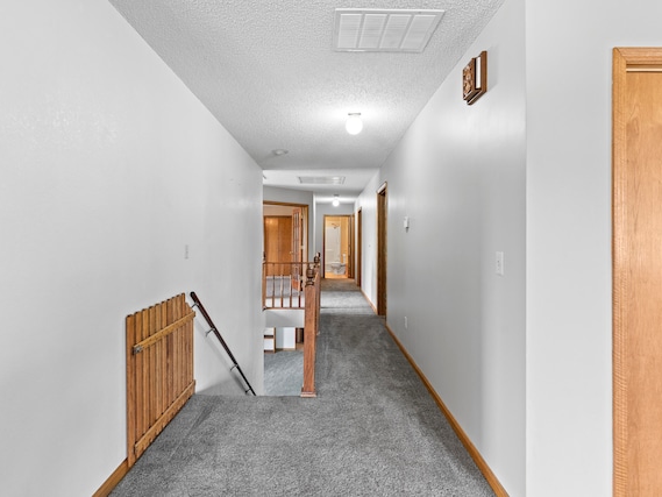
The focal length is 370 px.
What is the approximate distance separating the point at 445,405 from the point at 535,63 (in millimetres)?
2184

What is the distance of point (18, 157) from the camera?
1264mm

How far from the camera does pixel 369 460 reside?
6.97ft

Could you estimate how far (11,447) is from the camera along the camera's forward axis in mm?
1239

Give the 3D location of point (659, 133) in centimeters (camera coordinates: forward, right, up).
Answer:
(168, 144, 51)

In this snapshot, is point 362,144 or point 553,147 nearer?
point 553,147

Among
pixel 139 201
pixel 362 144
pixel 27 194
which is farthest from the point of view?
pixel 362 144

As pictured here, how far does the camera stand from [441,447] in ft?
7.39

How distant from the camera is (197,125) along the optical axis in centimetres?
310

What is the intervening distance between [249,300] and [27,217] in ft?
12.9

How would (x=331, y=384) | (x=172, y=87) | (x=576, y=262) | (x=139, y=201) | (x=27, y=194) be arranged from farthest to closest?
(x=331, y=384), (x=172, y=87), (x=139, y=201), (x=576, y=262), (x=27, y=194)

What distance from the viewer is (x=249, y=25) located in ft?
6.60

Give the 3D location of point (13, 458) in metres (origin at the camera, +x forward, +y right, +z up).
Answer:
(1.25, -1.09, -0.72)

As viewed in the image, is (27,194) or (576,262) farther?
(576,262)

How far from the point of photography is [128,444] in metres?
1.99

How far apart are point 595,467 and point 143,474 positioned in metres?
2.17

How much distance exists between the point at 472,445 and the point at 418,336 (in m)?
1.40

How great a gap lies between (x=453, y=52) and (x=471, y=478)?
246cm

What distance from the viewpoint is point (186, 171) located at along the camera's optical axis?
9.31 feet

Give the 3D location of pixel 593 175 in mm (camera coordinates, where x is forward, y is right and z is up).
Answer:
(1637, 1133, 316)

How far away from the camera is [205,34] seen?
211 cm

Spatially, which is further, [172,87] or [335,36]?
[172,87]

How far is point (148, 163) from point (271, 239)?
8725mm
